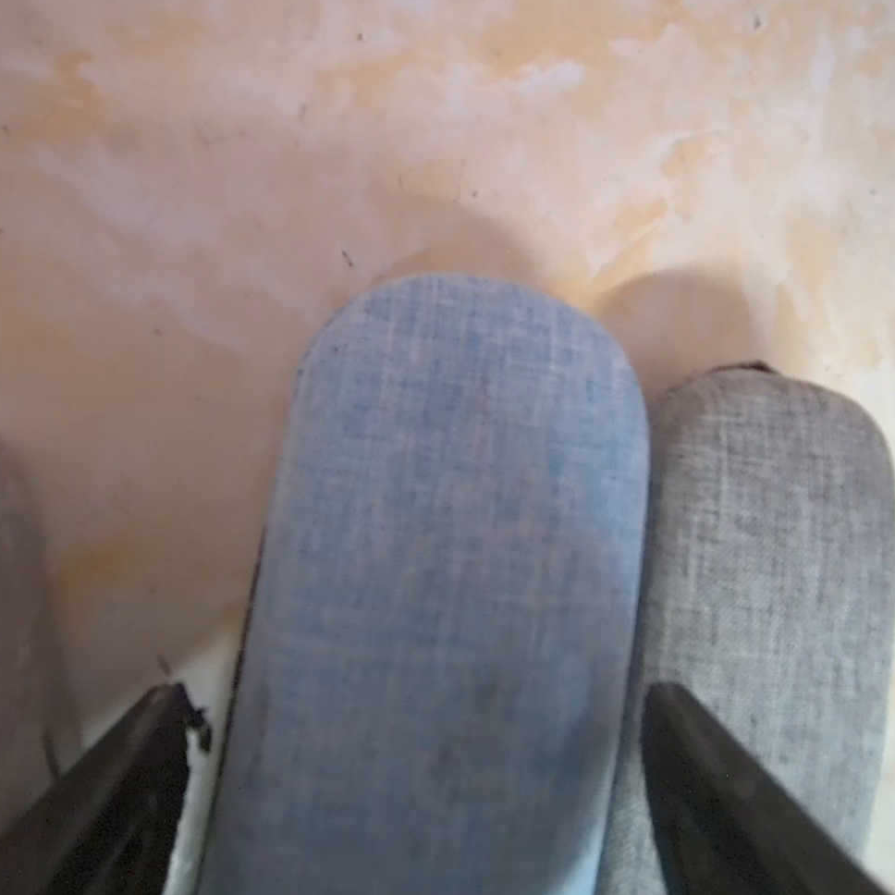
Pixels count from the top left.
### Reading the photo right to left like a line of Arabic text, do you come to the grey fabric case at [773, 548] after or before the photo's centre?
Before

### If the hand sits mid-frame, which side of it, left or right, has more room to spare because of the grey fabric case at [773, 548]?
Left

